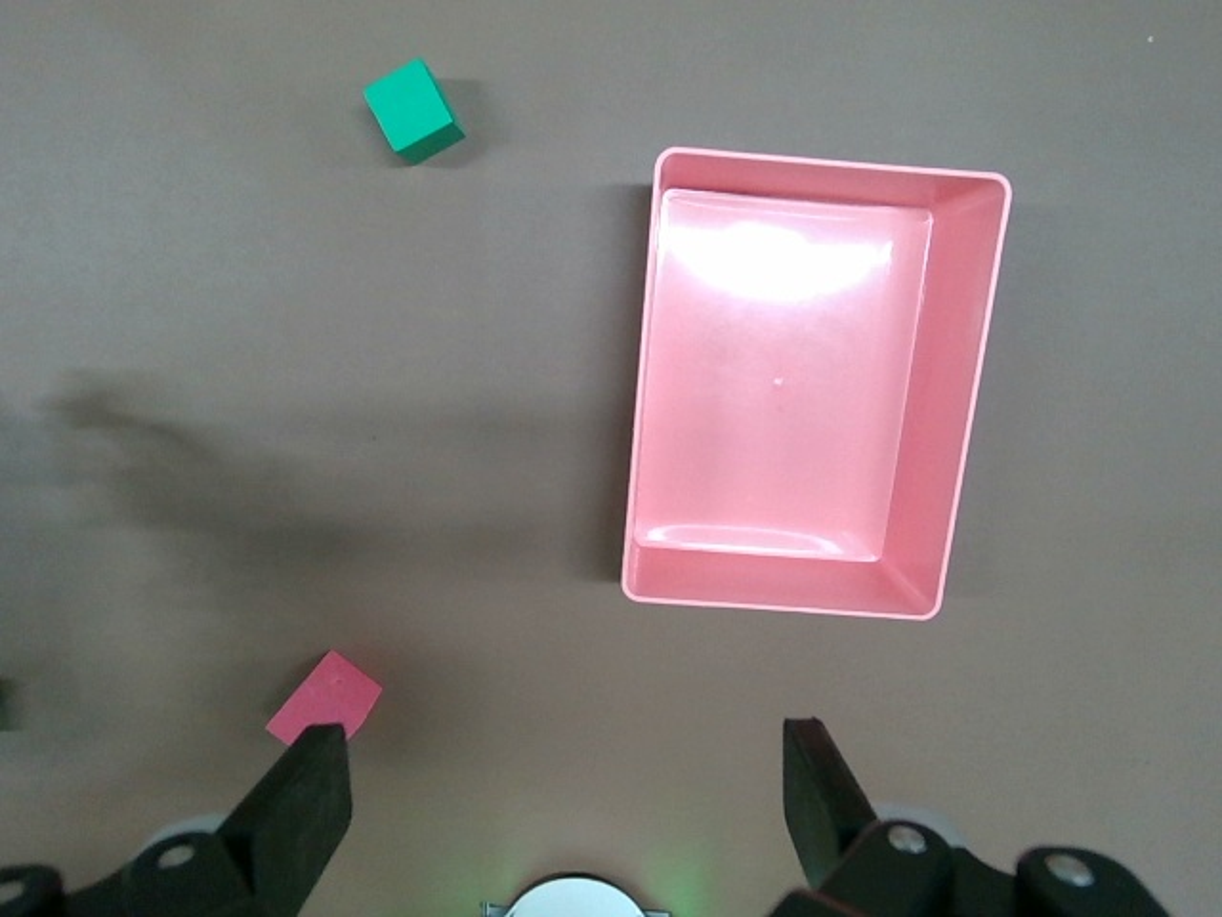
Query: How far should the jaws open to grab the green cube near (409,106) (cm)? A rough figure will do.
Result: 5
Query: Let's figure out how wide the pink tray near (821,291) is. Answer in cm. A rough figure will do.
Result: 26
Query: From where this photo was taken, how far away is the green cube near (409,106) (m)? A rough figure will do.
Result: 0.53
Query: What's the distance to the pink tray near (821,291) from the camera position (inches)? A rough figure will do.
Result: 24
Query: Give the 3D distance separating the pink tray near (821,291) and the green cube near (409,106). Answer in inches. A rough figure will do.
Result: 14
